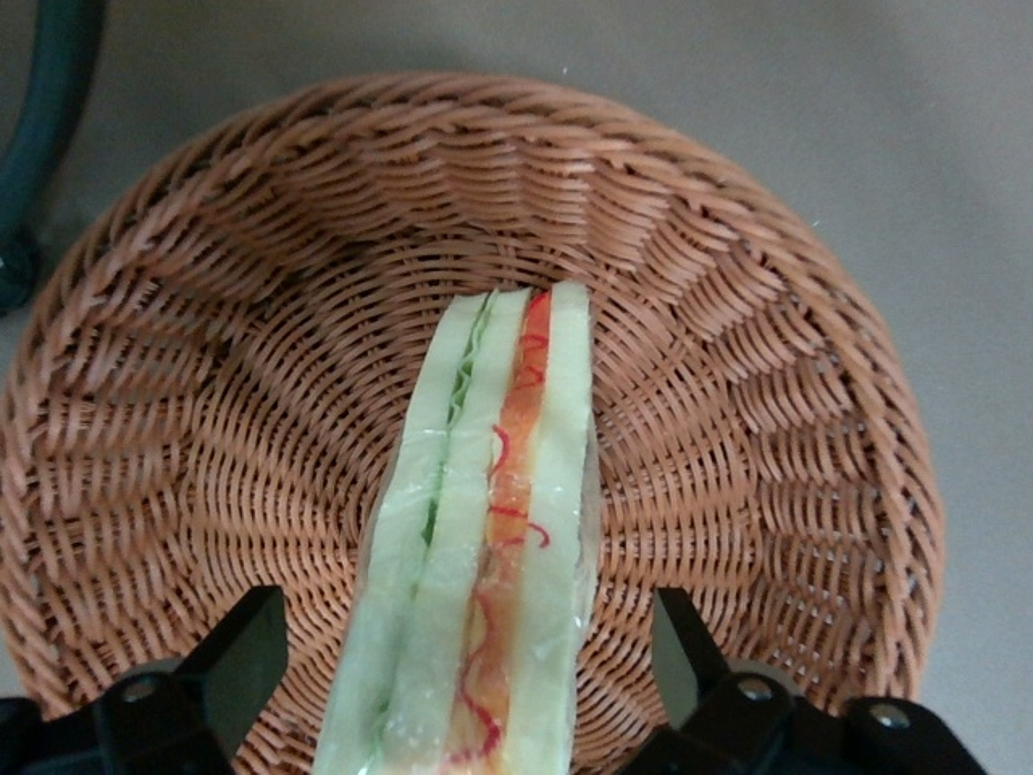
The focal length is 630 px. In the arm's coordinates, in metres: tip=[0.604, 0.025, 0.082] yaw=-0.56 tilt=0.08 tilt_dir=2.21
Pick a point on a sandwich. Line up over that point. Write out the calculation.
Sandwich: at (485, 548)
Where the gripper would land: (474, 596)
Offset right in the picture ~ 0.005 m
Offset up in the picture ~ 0.020 m
Picture right, in the arm's axes = (cos(yaw), sin(yaw)) = (cos(-0.56), sin(-0.56)) = (0.847, -0.531)
Picture up, in the arm's axes = (-sin(yaw), cos(yaw)) = (0.531, 0.847)
Move = offset right * picture right + offset up * picture up = 0.005 * (0.847, -0.531) + 0.020 * (0.531, 0.847) = (0.015, 0.014) m
Goal = tip + move = (0.604, 0.025) + (0.015, 0.014) = (0.619, 0.039) m
Length of the move = sqrt(0.015**2 + 0.014**2) = 0.021 m
Already lined up (within 0.02 m)? 0.021 >= 0.02, so no
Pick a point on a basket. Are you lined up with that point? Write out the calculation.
Basket: at (761, 404)
Where the gripper would land: (474, 596)
Offset right in the picture ~ 0.088 m
Offset up in the picture ~ 0.042 m
Picture right, in the arm's axes = (cos(yaw), sin(yaw)) = (cos(-0.56), sin(-0.56)) = (0.847, -0.531)
Picture up, in the arm's axes = (-sin(yaw), cos(yaw)) = (0.531, 0.847)
Move = offset right * picture right + offset up * picture up = 0.088 * (0.847, -0.531) + 0.042 * (0.531, 0.847) = (0.097, -0.011) m
Goal = tip + move = (0.604, 0.025) + (0.097, -0.011) = (0.701, 0.014) m
Length of the move = sqrt(0.097**2 + (-0.011)**2) = 0.098 m
Lined up (within 0.02 m)? 0.098 >= 0.02, so no
